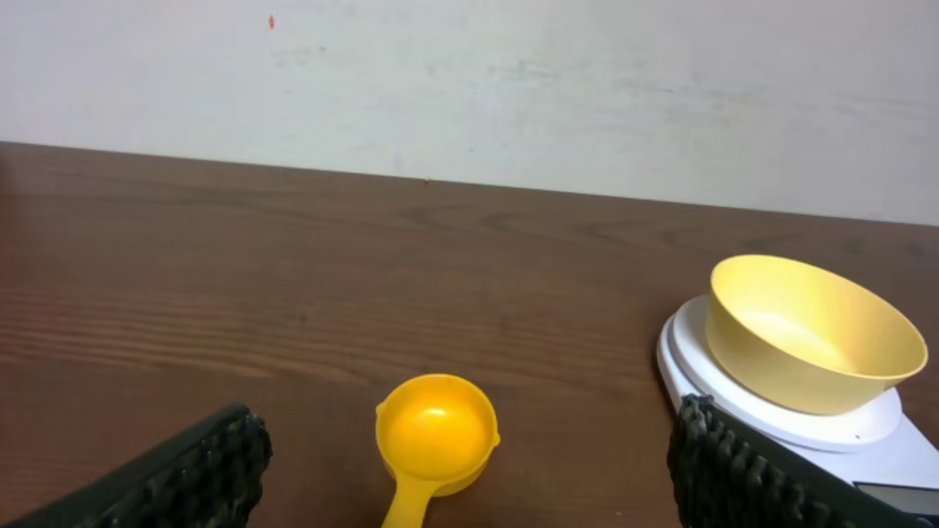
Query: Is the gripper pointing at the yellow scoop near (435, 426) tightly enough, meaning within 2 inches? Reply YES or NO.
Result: NO
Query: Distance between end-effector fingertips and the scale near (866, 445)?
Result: approximately 11.9 inches
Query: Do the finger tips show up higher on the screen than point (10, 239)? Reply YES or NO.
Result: NO
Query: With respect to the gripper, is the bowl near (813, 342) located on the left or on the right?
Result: right
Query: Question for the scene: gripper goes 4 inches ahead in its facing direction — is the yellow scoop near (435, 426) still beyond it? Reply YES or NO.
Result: YES
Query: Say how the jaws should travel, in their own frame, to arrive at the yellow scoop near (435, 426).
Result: 0.9 inches to the left, 5.4 inches down, 5.5 inches forward
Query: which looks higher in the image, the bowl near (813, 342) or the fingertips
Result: the bowl near (813, 342)
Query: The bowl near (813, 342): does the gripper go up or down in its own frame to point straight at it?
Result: down
